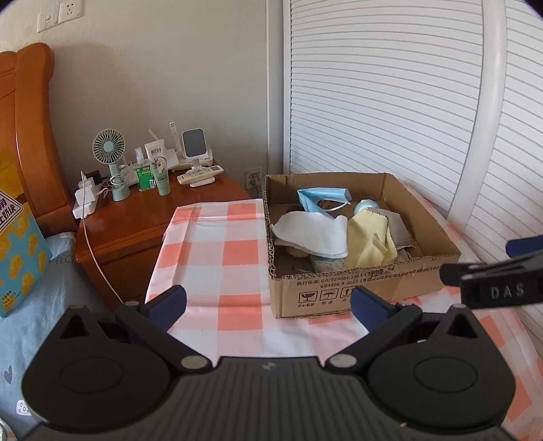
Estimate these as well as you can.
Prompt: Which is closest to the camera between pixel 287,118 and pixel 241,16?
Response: Pixel 241,16.

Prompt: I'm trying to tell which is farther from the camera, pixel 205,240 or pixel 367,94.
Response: Pixel 367,94.

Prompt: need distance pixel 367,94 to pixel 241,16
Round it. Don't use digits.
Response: Fifty-seven centimetres.

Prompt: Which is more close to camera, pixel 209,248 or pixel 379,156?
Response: Pixel 209,248.

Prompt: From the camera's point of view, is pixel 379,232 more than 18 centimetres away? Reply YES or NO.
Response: YES.

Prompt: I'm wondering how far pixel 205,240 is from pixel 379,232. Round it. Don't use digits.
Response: Twenty-eight centimetres.

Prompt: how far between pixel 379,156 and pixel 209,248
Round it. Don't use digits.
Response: Fifty-two centimetres.

